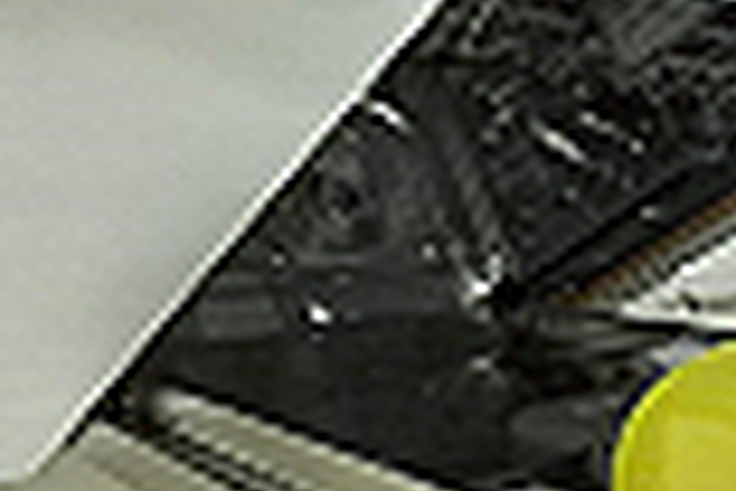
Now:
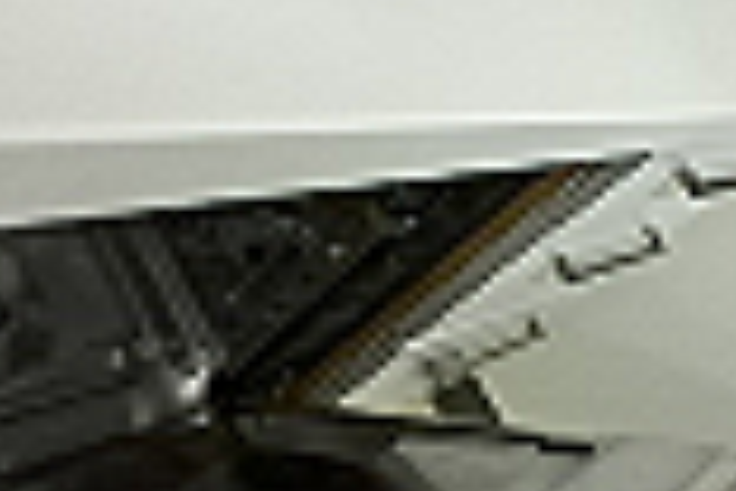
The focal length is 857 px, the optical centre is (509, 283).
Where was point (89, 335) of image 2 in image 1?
[410, 229]
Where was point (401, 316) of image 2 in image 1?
[684, 240]
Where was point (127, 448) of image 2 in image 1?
[435, 323]
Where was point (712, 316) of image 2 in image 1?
out of view
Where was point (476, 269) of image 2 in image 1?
out of view
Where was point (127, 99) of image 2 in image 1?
out of view
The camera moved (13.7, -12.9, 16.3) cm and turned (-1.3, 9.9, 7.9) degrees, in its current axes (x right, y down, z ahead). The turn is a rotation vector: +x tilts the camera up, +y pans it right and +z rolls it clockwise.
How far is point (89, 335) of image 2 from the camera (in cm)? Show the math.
Same point in image 1: (410, 229)
Lens distortion: small
Corrected for the turn = (410, 229) rotated by (1.3, -9.9, -7.9) degrees = (247, 232)
Shift in x = 247 - 89 = 158 px
Pixels from centre = 247 - 509 = -262 px
Depth = (focal length * move right - pixels from centre * move ahead) / shift = (857 * 13.7 - (-262) * 16.3) / 158 = (11740.9 - (-4270.6)) / 158 = 16011.5 / 158 = 101.3 cm
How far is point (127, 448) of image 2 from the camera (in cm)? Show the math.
Same point in image 1: (435, 323)
Lens distortion: small
Corrected for the turn = (435, 323) rotated by (1.3, -9.9, -7.9) degrees = (288, 325)
Shift in x = 288 - 127 = 161 px
Pixels from centre = 288 - 509 = -221 px
Depth = (focal length * move right - pixels from centre * move ahead) / shift = (857 * 13.7 - (-221) * 16.3) / 161 = (11740.9 - (-3602.3)) / 161 = 15343.2 / 161 = 95.3 cm
